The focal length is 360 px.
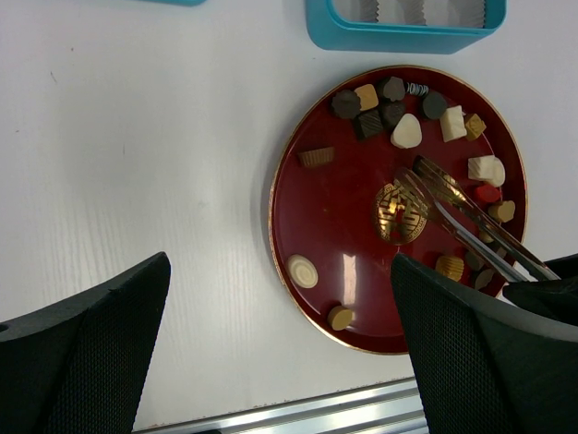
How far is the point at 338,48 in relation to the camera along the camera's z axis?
360 millimetres

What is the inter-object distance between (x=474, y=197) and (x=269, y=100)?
25.7cm

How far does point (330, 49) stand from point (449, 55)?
14.1 centimetres

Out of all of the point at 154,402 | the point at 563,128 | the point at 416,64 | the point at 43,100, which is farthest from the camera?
the point at 563,128

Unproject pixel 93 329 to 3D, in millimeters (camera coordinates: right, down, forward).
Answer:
(-49, 28, 90)

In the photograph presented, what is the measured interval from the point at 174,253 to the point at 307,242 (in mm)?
131

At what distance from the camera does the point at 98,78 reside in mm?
314

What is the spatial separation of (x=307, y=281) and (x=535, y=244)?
30.6cm

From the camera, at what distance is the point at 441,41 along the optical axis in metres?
0.361

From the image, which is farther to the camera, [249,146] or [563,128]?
[563,128]

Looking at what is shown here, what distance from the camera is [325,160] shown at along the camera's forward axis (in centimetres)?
34.9

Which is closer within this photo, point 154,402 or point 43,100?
point 43,100

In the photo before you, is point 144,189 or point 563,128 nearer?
point 144,189

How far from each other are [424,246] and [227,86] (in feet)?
0.883

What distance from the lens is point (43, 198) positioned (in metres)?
0.311

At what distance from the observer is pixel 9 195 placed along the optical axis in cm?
30.4

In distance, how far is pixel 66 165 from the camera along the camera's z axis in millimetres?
313

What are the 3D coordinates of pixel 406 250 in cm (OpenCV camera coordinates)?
(13.0, 3.7, 40.2)

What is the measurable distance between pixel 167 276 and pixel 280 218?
0.709 ft

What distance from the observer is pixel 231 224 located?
354 mm

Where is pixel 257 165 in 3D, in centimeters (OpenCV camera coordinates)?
(-3.1, -5.0, 35.6)

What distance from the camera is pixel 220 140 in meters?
0.345

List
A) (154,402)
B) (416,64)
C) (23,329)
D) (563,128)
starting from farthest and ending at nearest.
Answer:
(563,128)
(416,64)
(154,402)
(23,329)
